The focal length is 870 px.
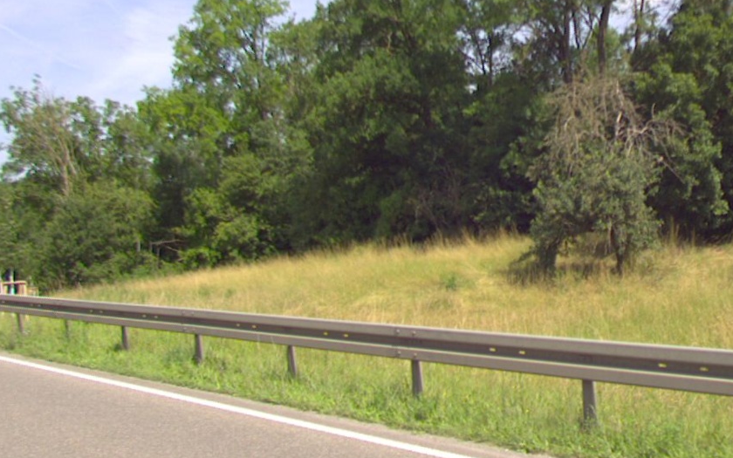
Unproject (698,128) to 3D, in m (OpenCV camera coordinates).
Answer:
(11.95, -3.54, 30.00)

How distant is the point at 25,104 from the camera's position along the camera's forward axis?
74.9m

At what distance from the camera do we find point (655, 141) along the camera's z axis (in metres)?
34.0

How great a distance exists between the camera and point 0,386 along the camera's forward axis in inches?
439

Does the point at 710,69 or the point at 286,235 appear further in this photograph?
the point at 286,235

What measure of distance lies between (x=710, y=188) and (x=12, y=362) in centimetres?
2425

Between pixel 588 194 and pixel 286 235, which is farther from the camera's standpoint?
pixel 286 235

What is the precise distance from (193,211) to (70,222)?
31.1 ft

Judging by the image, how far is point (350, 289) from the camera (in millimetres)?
34246

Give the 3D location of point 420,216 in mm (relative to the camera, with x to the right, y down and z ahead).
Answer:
(3005, -659, 47299)

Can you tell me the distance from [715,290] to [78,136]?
67629 mm

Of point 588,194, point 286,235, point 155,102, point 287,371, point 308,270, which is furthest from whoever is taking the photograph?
point 155,102

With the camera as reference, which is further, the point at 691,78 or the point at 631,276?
the point at 691,78

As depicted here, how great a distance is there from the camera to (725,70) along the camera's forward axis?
2980cm

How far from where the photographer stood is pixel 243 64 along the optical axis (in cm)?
6567

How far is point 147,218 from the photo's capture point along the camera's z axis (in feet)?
236

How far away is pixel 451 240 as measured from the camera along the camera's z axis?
46646mm

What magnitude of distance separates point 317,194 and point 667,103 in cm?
2691

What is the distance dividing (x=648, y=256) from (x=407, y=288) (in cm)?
926

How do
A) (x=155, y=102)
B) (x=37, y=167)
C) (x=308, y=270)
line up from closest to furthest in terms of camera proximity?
(x=308, y=270), (x=155, y=102), (x=37, y=167)

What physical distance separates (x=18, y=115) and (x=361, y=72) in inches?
1579

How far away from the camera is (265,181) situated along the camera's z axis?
193ft

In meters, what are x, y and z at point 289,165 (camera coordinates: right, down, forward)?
(-5.34, -4.49, 65.10)
